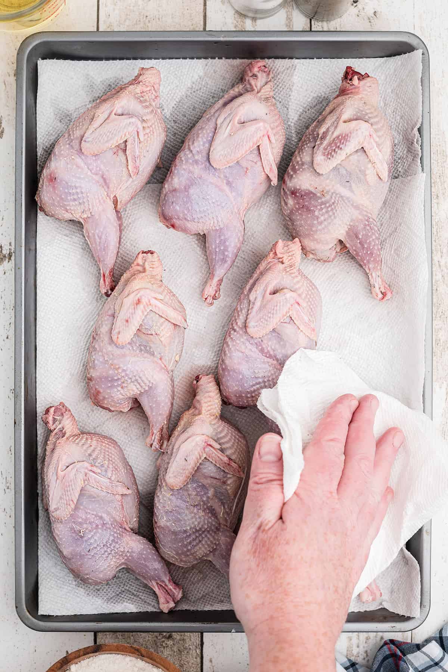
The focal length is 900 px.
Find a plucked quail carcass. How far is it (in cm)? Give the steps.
Pixel: (225, 171)
Opposite edges: (205, 300), (261, 60)
Apparent size = √((261 − 205)² + (300 − 60)²) = 246 px
Actual size ≈ 16.5 cm
Distance from the camera = focal length × actual size ÷ apparent size = 900 × 16.5 ÷ 246 = 60.4 cm
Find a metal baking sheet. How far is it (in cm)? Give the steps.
Pixel: (26, 289)
Opposite edges: (135, 628), (195, 31)
Apparent size = √((195 − 135)² + (628 − 31)²) = 600 px
Actual size ≈ 40.9 cm
Distance from the camera = focal length × actual size ÷ apparent size = 900 × 40.9 ÷ 600 = 61.4 cm
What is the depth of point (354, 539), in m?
0.52
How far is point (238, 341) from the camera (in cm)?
59.8
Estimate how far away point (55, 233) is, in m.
0.63
